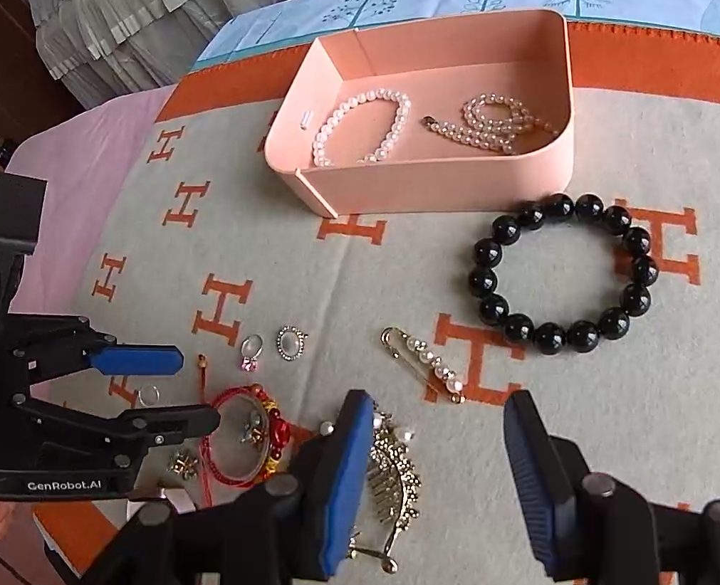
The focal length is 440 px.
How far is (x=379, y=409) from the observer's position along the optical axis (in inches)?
8.33

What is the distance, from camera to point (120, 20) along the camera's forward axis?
1177mm

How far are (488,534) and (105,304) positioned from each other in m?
0.361

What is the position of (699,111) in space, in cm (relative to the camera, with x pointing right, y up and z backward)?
(20.3, 11.4, -18.9)

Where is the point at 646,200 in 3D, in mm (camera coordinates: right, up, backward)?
(148, 49, -188)

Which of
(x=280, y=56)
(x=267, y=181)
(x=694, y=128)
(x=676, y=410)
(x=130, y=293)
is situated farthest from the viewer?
(x=280, y=56)

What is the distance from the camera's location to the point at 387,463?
0.648ft

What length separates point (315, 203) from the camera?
0.259 metres

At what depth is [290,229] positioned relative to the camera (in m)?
0.282

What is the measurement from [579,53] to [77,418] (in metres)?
0.362

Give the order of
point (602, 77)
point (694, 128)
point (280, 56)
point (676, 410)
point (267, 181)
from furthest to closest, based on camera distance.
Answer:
point (280, 56) > point (267, 181) > point (602, 77) > point (694, 128) > point (676, 410)

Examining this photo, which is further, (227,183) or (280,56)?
(280,56)

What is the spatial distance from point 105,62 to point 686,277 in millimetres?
2024

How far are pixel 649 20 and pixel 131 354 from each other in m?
0.430

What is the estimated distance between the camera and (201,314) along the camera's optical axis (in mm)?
290

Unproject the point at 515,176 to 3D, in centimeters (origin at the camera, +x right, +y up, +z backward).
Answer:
(7.2, 5.5, -19.1)

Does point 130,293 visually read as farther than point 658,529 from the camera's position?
Yes

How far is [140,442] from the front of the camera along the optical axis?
0.172m

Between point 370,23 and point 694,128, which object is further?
point 370,23

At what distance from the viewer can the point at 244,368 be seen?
253 mm

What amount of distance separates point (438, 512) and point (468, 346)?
8.1 centimetres

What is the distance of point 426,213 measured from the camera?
0.242 metres

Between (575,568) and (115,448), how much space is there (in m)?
0.180
